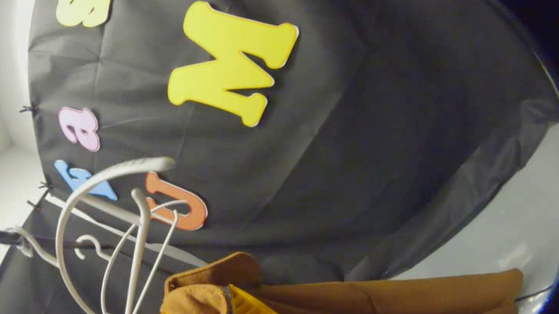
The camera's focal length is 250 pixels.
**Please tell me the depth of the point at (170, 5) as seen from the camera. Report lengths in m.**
0.542 m

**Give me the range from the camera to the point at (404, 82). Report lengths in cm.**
63.8 cm

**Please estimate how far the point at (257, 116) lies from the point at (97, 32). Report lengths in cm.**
63.1 cm

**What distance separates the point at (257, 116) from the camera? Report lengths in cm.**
70.0 cm

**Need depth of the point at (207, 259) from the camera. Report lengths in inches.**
40.2 in

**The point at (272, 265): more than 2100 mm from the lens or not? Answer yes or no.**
no

